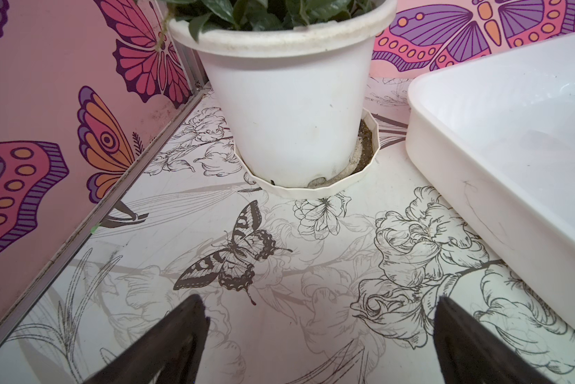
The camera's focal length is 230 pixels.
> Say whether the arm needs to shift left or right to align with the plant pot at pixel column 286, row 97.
left
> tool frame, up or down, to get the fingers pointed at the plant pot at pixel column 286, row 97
up
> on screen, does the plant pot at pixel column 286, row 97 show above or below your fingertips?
above
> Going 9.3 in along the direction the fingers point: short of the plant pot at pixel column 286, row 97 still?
no
